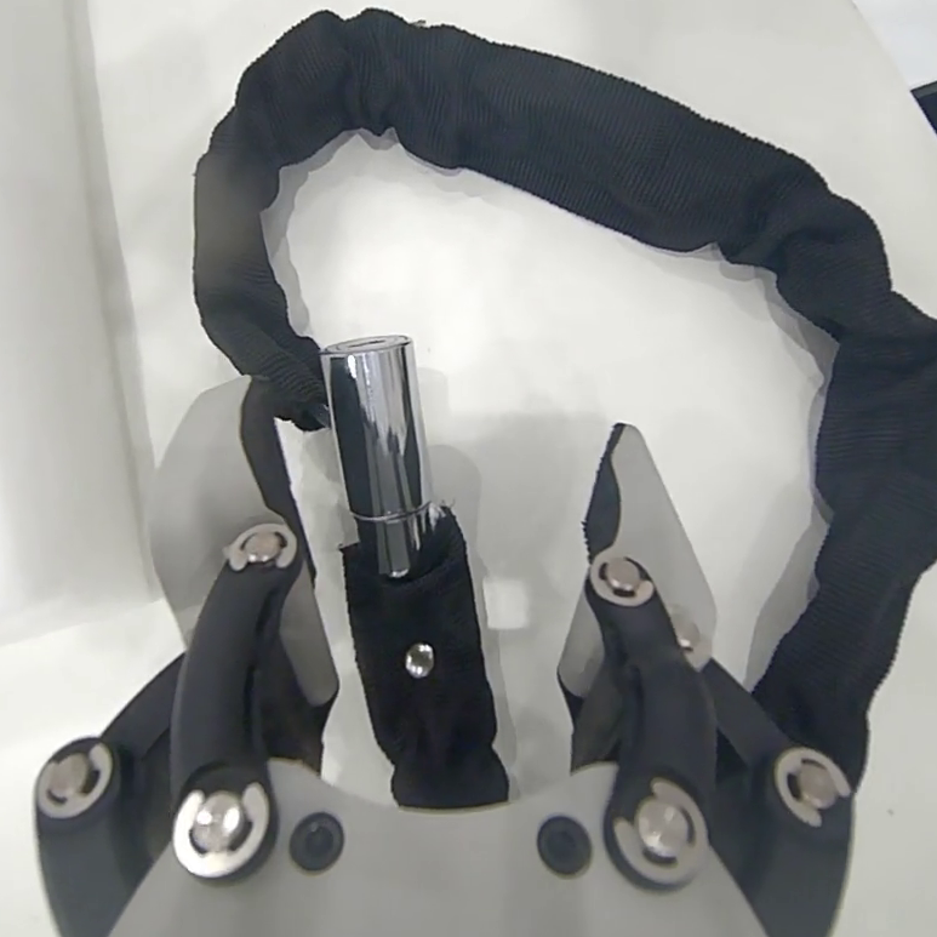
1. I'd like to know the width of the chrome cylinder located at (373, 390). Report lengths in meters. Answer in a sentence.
A gripper closing on the chrome cylinder located at (373, 390) needs an opening of about 0.017 meters.
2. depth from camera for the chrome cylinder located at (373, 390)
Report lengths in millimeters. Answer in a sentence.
The z-distance from the camera to the chrome cylinder located at (373, 390) is 116 millimeters.
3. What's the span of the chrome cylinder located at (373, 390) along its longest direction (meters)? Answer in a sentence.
The estimate for the length of the chrome cylinder located at (373, 390) is 0.050 meters.
